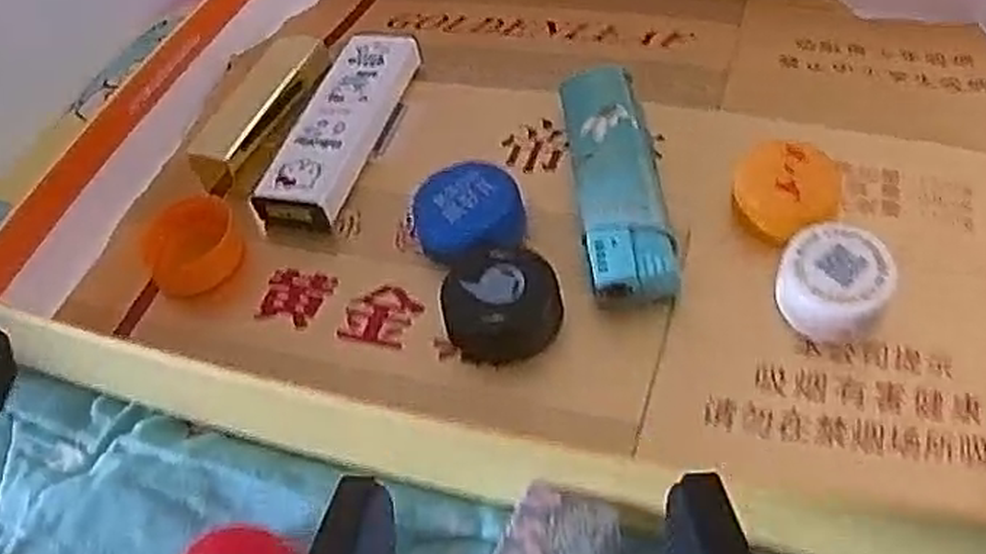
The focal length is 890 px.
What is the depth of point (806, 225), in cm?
22.7
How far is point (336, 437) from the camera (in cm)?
19.0
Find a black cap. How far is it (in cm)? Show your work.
Pixel: (501, 299)
Edges: (444, 315), (560, 296)
Size in pixels = √((560 - 444)² + (315 - 296)²) = 118 px
Actual size ≈ 2.9 cm
Distance = focal length · actual size / size in pixels = 890 · 2.9 / 118 = 21.9 cm
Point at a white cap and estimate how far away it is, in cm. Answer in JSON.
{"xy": [840, 273], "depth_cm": 20.8}
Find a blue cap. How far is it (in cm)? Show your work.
Pixel: (469, 208)
Edges: (414, 224), (520, 195)
Size in pixels = √((520 - 414)² + (224 - 195)²) = 110 px
Actual size ≈ 3.0 cm
Distance = focal length · actual size / size in pixels = 890 · 3.0 / 110 = 24.3 cm
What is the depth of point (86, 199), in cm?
26.0
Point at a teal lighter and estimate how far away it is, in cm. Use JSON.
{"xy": [622, 208], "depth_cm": 23.2}
